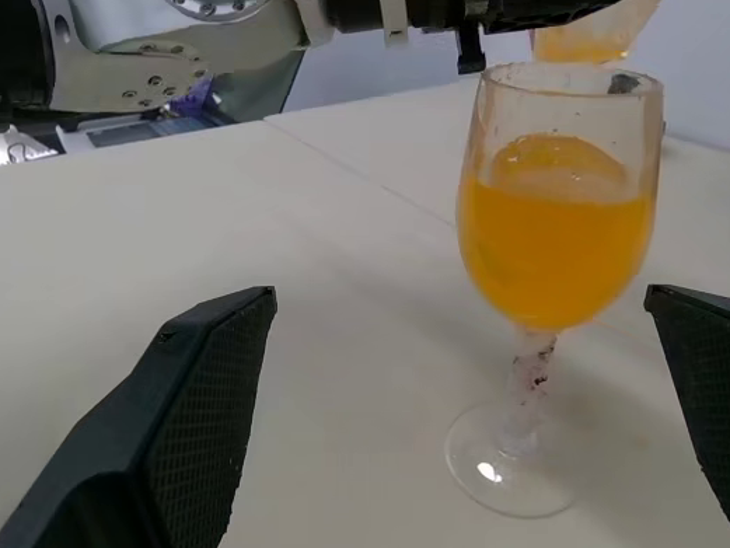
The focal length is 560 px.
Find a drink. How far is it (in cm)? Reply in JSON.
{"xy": [555, 224], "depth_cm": 18.1}
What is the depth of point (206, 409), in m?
0.071
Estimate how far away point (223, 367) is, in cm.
7.7
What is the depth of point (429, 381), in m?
0.300
